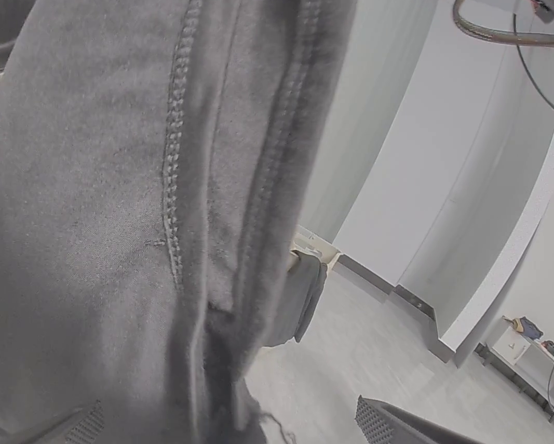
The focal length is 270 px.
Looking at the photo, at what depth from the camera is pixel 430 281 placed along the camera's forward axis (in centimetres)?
227.6

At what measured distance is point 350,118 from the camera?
176.6cm

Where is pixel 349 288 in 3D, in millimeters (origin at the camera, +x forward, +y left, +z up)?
(1857, -514, -450)

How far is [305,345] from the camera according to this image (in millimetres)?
917

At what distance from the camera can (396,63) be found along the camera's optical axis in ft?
6.236

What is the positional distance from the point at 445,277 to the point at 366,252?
2.421ft

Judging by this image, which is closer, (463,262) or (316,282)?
(316,282)

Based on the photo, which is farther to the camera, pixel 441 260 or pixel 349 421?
pixel 441 260

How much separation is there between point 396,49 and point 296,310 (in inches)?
82.14

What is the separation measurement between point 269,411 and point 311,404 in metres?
0.149

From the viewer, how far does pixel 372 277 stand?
231.0cm

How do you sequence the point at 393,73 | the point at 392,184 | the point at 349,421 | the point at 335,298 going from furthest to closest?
the point at 392,184, the point at 393,73, the point at 335,298, the point at 349,421

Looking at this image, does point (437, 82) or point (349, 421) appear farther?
point (437, 82)

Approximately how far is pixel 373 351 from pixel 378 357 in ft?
0.138

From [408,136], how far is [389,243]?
3.028ft

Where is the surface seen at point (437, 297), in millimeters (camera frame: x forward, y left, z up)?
(2213, -1446, -607)

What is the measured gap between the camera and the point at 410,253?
2.205 meters

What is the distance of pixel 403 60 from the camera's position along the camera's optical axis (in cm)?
197.4

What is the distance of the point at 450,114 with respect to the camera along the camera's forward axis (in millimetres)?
2134

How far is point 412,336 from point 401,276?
32.92 inches

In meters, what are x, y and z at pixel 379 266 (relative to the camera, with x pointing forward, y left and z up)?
(2.296, -0.891, -0.361)

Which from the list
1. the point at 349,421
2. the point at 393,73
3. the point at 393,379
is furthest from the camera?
the point at 393,73

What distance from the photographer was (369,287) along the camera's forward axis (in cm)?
218.9
